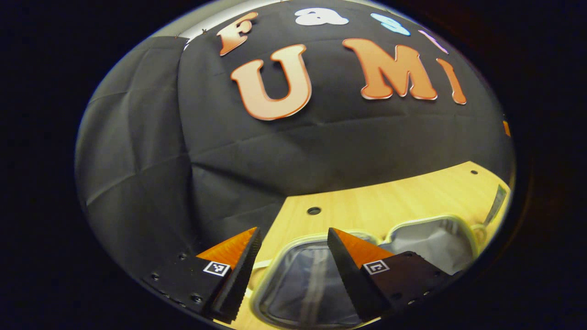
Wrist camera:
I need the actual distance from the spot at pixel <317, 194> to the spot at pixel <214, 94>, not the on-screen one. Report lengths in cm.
Around 71.1 cm
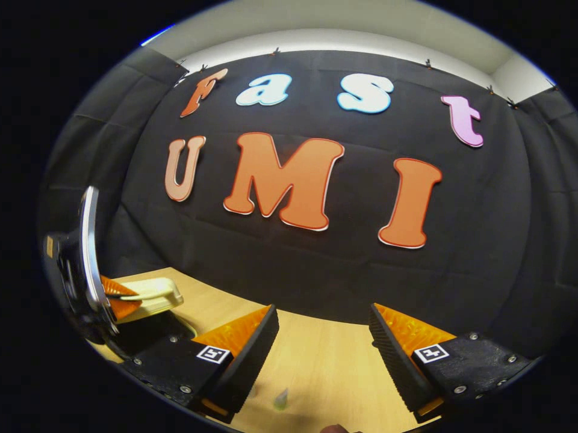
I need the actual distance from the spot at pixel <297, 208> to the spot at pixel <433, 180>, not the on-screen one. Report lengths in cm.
Around 43.8 cm
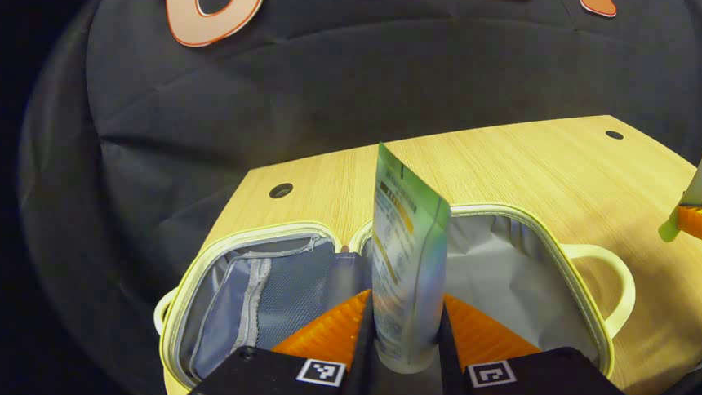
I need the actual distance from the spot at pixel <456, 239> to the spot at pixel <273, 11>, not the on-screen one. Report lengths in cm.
Around 56.8 cm
